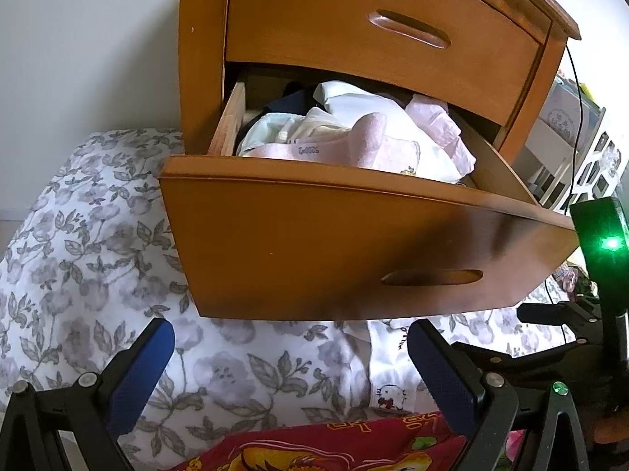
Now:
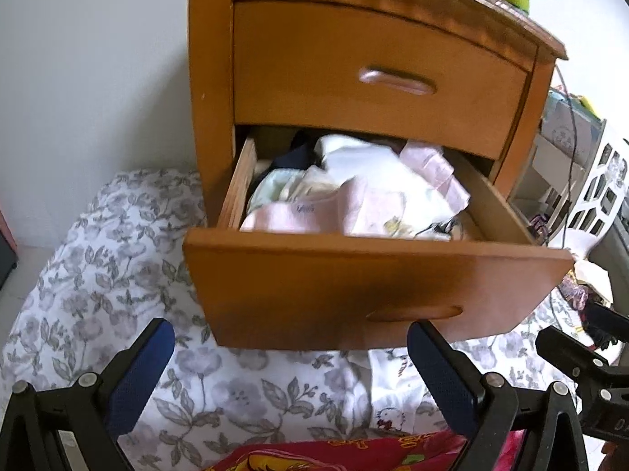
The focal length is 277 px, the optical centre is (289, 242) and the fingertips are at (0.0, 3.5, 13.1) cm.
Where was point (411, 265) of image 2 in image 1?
[432, 214]
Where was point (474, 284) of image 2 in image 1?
[491, 245]
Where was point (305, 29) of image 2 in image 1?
out of view
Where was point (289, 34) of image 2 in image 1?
out of view
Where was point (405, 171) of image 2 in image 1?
[413, 125]
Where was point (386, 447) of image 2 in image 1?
[390, 429]
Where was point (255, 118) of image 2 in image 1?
[249, 57]
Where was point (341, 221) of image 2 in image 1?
[355, 162]
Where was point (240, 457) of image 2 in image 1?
[232, 450]
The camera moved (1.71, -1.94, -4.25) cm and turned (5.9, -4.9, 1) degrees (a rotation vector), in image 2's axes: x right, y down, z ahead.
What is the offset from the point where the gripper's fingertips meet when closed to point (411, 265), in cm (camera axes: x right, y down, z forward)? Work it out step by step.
In image 1: (432, 214)
Lens distortion: too large to triangulate
Depth by eye ≈ 17.5 cm
Right of the camera ≈ 8.3 cm
Down from the camera ≈ 1.6 cm
Offset = (right, down, depth) - fingertips = (8.3, 1.6, 17.5) - (0.0, 3.5, 13.1) = (8.3, -1.9, 4.4) cm
Would closing now pinch that exact spot? no
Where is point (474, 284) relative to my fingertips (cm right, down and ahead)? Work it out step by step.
In image 1: (491, 245)
Lens distortion: too large to triangulate
Depth by eye ≈ 19.2 cm
Right of the camera ≈ 15.5 cm
Down from the camera ≈ 3.5 cm
Offset = (right, down, depth) - fingertips = (15.5, 3.5, 19.2) - (0.0, 3.5, 13.1) = (15.5, 0.0, 6.1) cm
Would closing now pinch that exact spot? no
